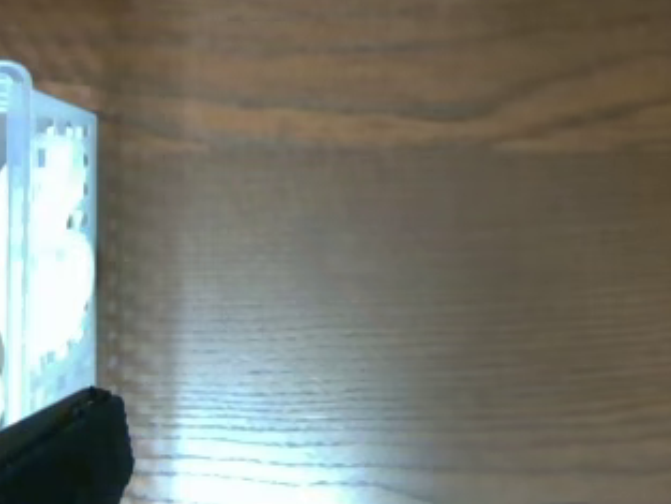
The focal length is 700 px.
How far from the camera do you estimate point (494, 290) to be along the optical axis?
343 millimetres

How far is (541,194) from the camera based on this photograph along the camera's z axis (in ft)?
1.102

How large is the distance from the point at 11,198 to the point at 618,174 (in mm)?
266

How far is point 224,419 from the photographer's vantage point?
36.1cm

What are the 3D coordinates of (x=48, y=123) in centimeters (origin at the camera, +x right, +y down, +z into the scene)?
(-11.6, -5.3, 29.8)

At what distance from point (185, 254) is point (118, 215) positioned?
0.121 ft

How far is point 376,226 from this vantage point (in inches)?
13.55

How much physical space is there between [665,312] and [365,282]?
153 mm

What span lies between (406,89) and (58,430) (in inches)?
10.88

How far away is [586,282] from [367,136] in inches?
5.18

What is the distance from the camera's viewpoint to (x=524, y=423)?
1.148ft

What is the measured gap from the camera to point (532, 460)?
35.2 cm

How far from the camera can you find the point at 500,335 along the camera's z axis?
1.134 feet

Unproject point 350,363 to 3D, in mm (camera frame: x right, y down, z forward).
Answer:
(9, 55, 353)

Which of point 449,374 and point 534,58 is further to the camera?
point 449,374

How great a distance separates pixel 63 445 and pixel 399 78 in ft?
0.911

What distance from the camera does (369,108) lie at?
0.338 meters

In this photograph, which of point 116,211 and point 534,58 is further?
point 116,211

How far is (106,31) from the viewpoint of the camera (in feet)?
1.125

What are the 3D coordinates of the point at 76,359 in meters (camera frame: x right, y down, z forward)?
(-0.120, 0.049, 0.350)
